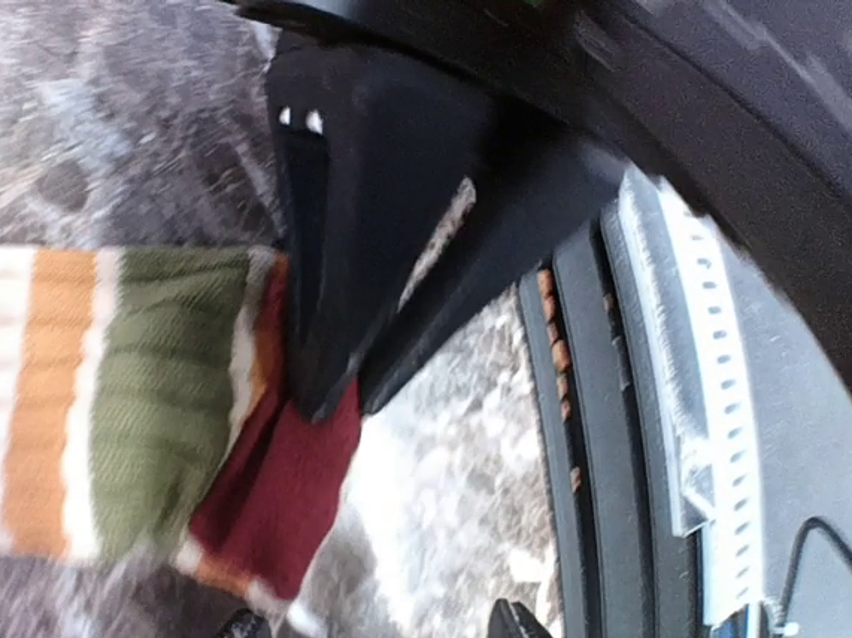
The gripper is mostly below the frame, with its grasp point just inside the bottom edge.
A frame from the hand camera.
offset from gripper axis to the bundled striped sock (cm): left 7 and up 4
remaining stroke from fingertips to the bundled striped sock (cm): 3
